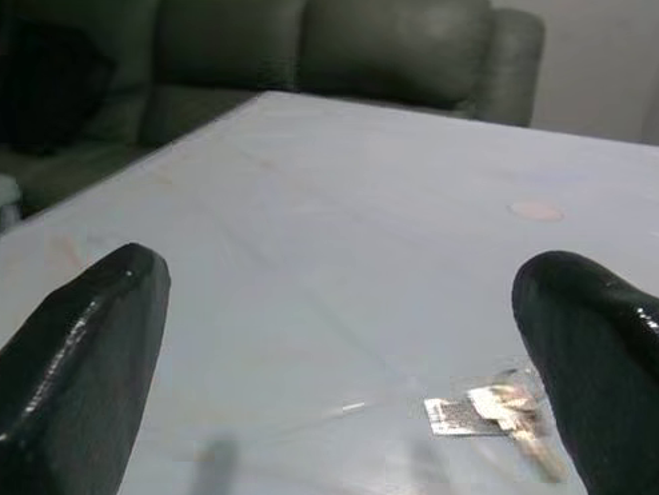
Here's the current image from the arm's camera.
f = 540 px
Give a pixel on the keys, and its distance along the optical axis in inches.
Answer: x=494, y=411, 9.8 inches
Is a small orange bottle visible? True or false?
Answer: False
Which is the more faraway one, pixel x=226, y=191 or pixel x=615, y=436? Use a full sentence.
Answer: For pixel x=226, y=191 versus pixel x=615, y=436, the deeper object is pixel x=226, y=191.
Please tell me the depth of pixel x=499, y=203 as seen from the camera. (Unit: inches) Use a full sentence.
Answer: Looking through the camera, pixel x=499, y=203 is about 20.2 inches away.
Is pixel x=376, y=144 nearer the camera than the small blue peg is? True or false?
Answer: I can't spot any small blue peg.
